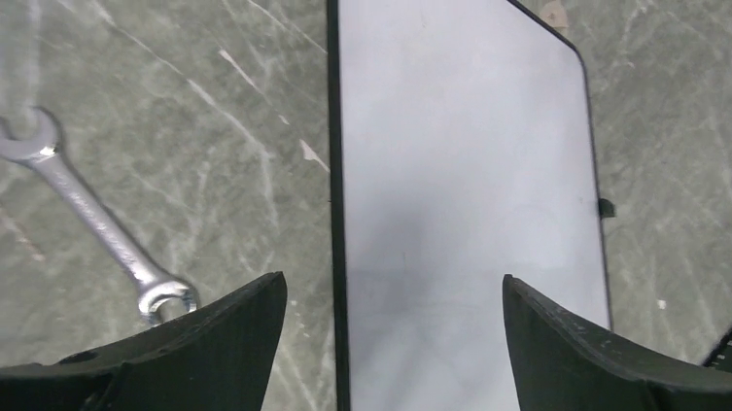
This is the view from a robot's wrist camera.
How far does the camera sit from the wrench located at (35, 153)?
The depth is 34.4 centimetres.
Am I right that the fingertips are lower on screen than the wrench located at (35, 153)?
Yes.
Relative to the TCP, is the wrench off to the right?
no
